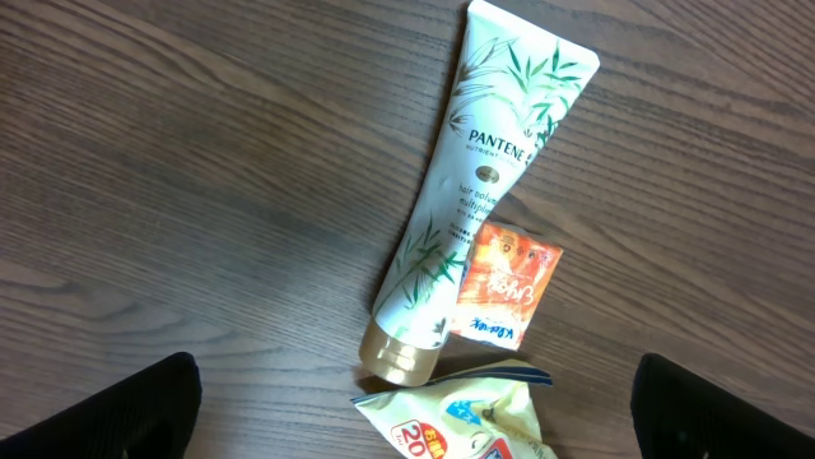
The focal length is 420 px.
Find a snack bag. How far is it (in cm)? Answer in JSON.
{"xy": [460, 418], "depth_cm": 28.6}
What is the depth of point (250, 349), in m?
0.282
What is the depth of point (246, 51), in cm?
22.3
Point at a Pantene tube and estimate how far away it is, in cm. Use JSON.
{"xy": [525, 72], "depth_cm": 21.2}
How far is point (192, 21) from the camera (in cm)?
21.6
